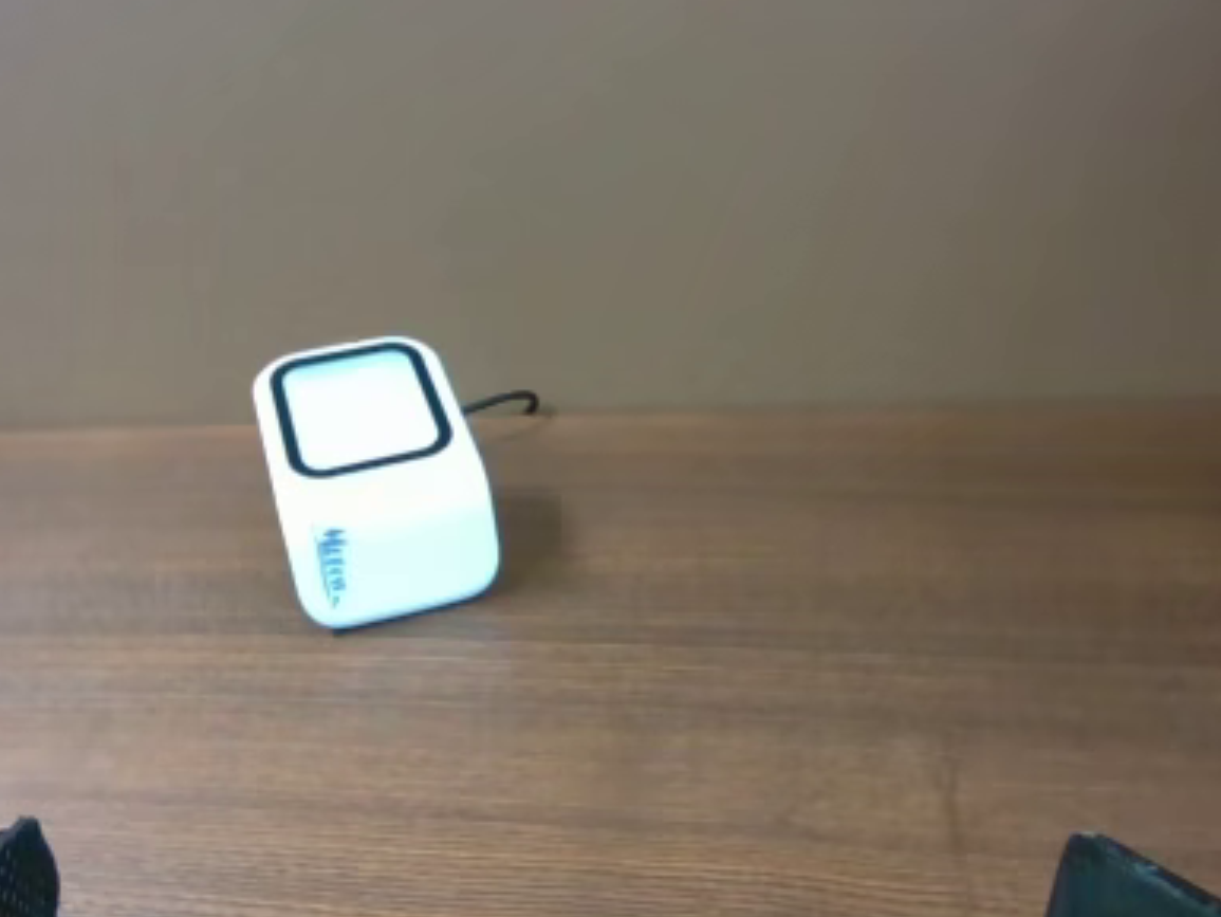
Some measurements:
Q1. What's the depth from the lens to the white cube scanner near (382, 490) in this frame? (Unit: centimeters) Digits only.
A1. 43.0

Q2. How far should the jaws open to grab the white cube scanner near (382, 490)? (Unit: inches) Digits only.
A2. 3.3

